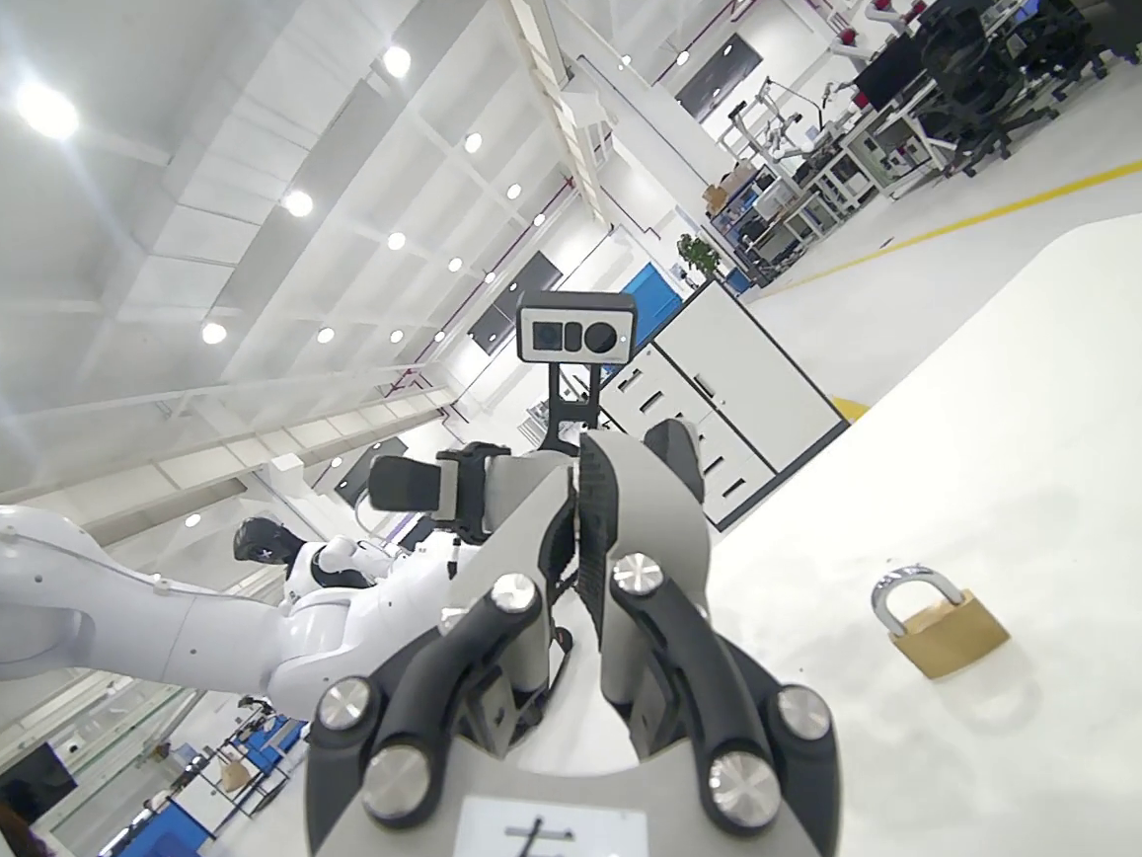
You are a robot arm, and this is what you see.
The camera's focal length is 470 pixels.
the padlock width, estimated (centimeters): 4.3
